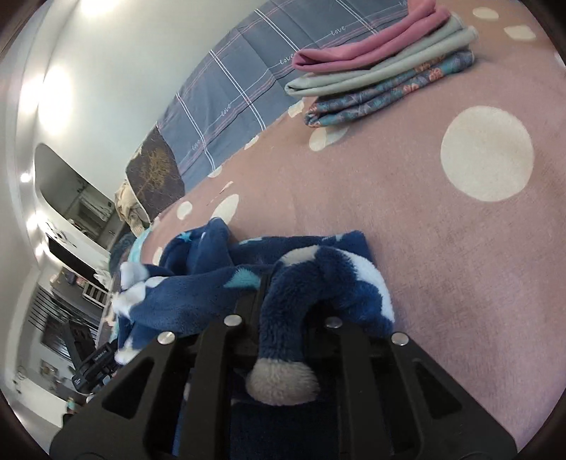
Which of point (455,323) or point (159,139) is the shorter distance from the camera?
=> point (455,323)
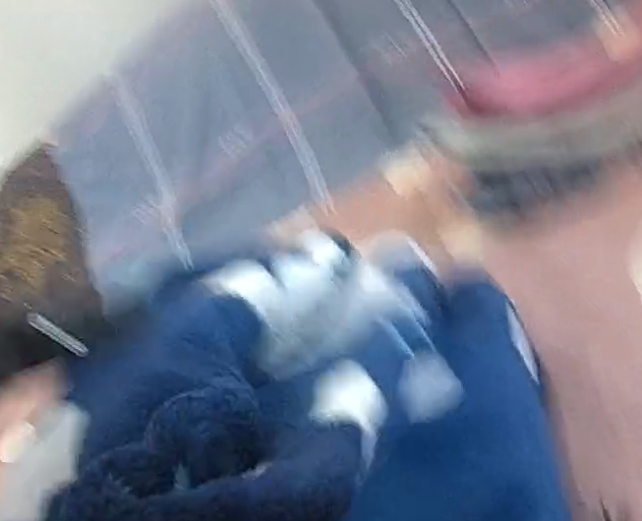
Which of point (427,30) or point (611,448) is the shorter distance from the camera?
=> point (611,448)
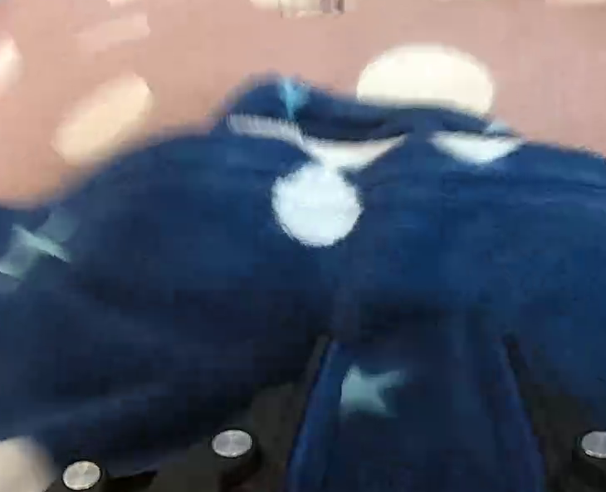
Which of point (422,231) or point (453,138) is the shorter distance from the camera?
=> point (422,231)
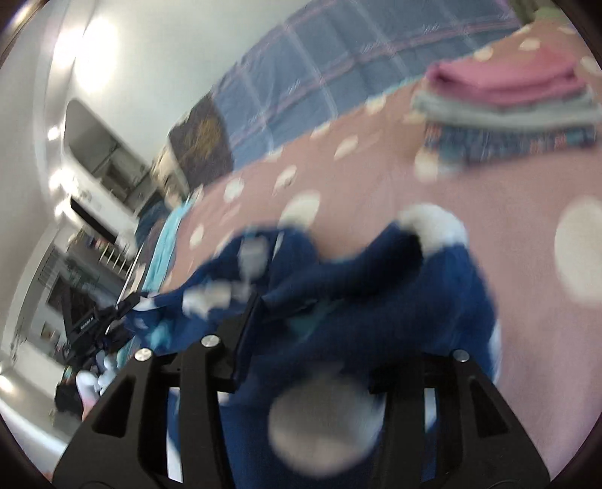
Which of point (150,200) or point (276,116) is the shorter distance from the camera?
=> point (276,116)
